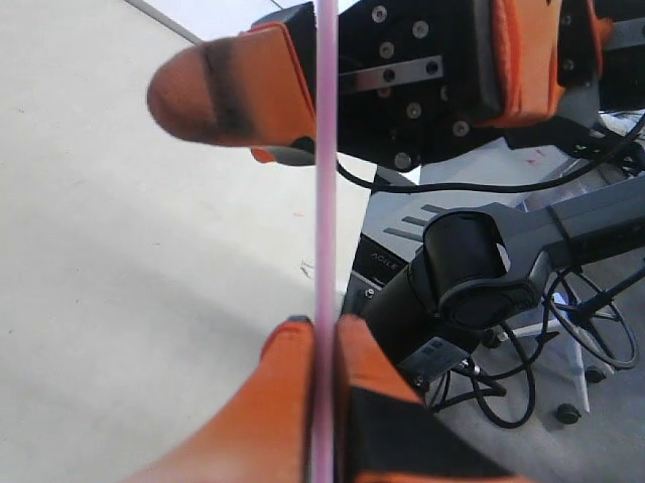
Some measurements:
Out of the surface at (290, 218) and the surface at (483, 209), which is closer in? The surface at (483, 209) is closer to the camera.
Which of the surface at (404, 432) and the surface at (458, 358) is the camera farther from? Looks like the surface at (458, 358).
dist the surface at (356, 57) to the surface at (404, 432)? About 6.5 inches, straight-line.
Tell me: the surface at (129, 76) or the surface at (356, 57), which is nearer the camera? Closer: the surface at (356, 57)
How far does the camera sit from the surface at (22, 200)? The depth is 17.0 inches.
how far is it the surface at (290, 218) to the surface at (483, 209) I'd say 9.5 inches.
